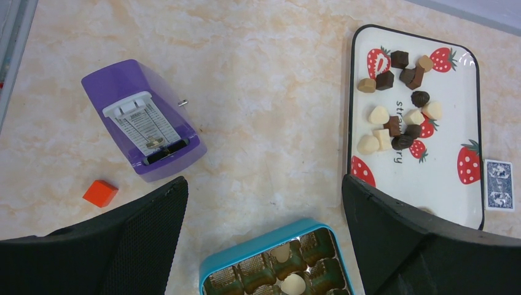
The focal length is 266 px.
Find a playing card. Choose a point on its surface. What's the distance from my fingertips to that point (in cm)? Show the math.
Where the fingertips would meet: pixel (264, 182), depth ≈ 14.9 cm
Playing card: pixel (499, 184), depth ≈ 46.8 cm
Forward = object depth − fingertip depth = 46.8 − 14.9 = 31.9 cm
Right of the fingertips ≈ 41.9 cm
Down from the fingertips ≈ 4.7 cm
Straight-line distance = √(forward² + right² + down²) = √(31.9² + 41.9² + 4.7²) = 52.9 cm
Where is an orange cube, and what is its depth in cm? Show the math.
Location: (100, 192)
Opposite edges: (90, 186), (111, 200)
Apparent span = √((111 − 90)² + (200 − 186)²) = 25 px
Physical span ≈ 2.9 cm
Distance from the camera = focal length × physical span / apparent span = 266 × 2.9 / 25 = 30.9 cm
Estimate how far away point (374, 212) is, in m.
0.104
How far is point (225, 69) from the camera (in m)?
0.400
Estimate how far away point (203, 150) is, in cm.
35.6
